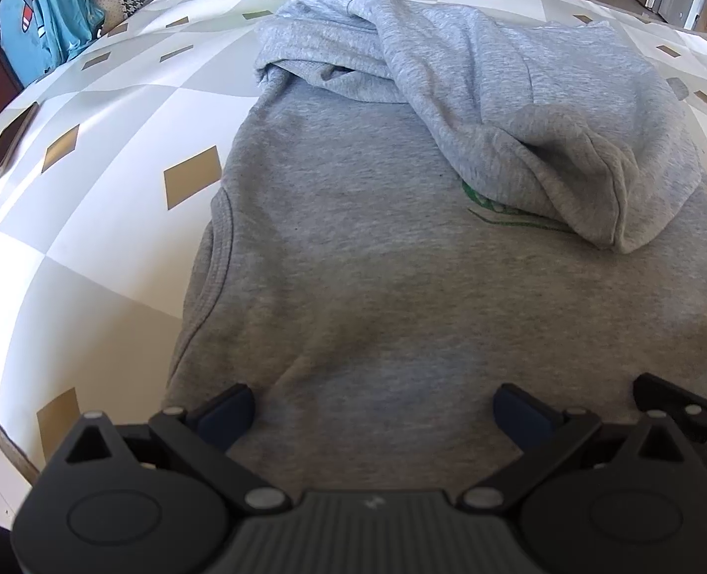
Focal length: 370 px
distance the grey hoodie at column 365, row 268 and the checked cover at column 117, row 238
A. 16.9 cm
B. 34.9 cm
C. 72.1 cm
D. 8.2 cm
A
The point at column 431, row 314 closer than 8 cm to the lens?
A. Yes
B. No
B
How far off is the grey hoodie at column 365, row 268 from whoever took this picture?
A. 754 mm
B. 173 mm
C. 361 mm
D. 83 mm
B
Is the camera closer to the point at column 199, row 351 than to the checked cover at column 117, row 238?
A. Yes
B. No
A
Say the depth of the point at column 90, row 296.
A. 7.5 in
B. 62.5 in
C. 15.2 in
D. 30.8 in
A
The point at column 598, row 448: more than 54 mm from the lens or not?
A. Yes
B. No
A
